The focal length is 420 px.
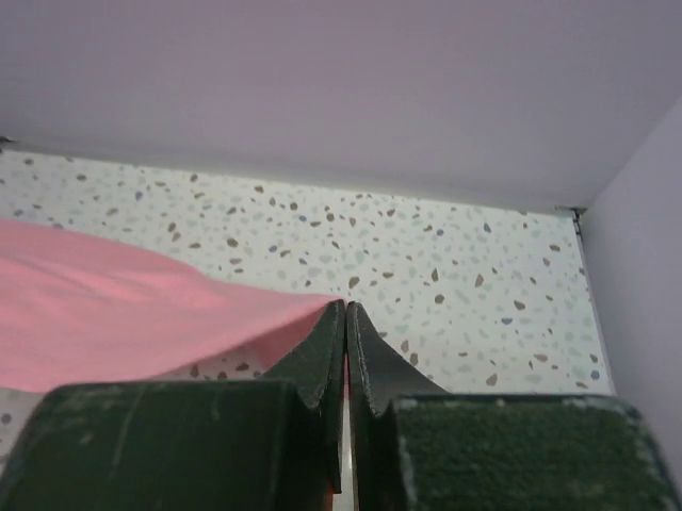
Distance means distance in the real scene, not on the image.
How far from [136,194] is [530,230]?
722 mm

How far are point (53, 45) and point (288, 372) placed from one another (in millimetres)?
808

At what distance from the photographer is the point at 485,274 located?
2.317ft

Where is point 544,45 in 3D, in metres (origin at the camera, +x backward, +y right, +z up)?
(-0.564, 0.265, 0.296)

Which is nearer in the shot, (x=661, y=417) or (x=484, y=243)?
(x=661, y=417)

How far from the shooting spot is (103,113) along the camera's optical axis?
748mm

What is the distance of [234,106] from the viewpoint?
0.706 m

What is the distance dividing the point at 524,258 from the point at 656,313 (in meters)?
0.208

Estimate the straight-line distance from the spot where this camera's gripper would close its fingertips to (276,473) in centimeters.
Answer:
11.5

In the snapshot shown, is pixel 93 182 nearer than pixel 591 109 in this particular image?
No

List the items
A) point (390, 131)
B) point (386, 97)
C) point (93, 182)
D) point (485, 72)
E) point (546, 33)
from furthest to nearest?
point (93, 182) → point (390, 131) → point (386, 97) → point (485, 72) → point (546, 33)

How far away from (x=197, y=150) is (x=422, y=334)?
1.773ft

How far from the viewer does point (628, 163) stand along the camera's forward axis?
70.1cm

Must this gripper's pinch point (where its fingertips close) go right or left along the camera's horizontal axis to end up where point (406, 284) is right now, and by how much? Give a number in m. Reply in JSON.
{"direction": "right", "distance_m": 0.094}

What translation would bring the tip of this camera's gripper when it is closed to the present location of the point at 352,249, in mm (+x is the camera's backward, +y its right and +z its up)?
(-569, 6, 39)

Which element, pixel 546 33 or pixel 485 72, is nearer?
pixel 546 33

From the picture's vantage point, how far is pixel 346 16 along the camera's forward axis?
56.2cm

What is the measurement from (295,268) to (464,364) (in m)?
0.303

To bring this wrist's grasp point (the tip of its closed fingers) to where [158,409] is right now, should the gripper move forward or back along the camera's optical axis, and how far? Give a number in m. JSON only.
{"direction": "back", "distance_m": 0.117}

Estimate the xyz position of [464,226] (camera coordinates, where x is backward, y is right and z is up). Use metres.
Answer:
(-0.760, 0.208, 0.065)

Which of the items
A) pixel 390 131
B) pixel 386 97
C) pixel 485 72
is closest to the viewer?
pixel 485 72

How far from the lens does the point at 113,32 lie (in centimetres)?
61.8

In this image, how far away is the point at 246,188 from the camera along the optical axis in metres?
0.780

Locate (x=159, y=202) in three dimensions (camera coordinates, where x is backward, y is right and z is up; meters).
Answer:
(-0.753, -0.343, 0.107)

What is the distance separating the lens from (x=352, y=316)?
12.4 centimetres

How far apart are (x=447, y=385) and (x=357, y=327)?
1.733ft

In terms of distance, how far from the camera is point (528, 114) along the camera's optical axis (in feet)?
2.149
